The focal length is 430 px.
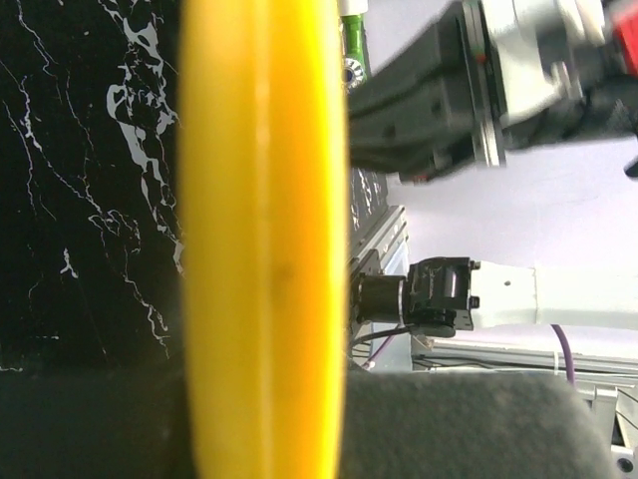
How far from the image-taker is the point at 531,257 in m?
0.777

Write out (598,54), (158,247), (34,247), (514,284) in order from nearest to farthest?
(598,54) < (34,247) < (158,247) < (514,284)

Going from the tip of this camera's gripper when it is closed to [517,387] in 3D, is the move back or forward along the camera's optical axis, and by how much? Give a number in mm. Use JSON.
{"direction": "back", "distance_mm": 113}

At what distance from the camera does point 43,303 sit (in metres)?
0.192

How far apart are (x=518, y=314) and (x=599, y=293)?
7.4 cm

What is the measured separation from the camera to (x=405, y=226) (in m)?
0.838

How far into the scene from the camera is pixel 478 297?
1.604ft

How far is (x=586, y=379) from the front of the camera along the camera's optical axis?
0.780 meters

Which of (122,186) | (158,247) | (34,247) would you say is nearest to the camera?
(34,247)

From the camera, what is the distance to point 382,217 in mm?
743

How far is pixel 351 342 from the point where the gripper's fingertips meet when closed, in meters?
0.426

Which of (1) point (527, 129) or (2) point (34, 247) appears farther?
(1) point (527, 129)

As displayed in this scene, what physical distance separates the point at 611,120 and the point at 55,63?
29.2 centimetres

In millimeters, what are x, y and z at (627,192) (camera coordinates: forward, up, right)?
(688, 70, 458)

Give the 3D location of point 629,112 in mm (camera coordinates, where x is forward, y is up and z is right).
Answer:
(246, 68, 164)

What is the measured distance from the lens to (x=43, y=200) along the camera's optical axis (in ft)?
0.638

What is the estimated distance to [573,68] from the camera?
0.165 meters

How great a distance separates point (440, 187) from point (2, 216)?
27.93 inches

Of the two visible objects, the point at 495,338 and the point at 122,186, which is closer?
the point at 122,186

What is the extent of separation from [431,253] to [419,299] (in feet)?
1.128

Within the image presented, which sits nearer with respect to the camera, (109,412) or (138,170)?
(109,412)

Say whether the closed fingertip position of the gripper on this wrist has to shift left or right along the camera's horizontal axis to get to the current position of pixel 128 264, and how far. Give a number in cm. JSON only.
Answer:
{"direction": "left", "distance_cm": 9.3}

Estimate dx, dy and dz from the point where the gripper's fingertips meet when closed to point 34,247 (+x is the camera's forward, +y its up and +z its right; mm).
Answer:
(41, 15, -116)

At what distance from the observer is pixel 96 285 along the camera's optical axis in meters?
0.220

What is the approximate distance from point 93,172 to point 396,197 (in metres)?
0.657

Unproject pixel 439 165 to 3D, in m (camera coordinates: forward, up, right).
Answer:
(0.254, 0.042, 0.068)

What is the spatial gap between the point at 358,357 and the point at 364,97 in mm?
417
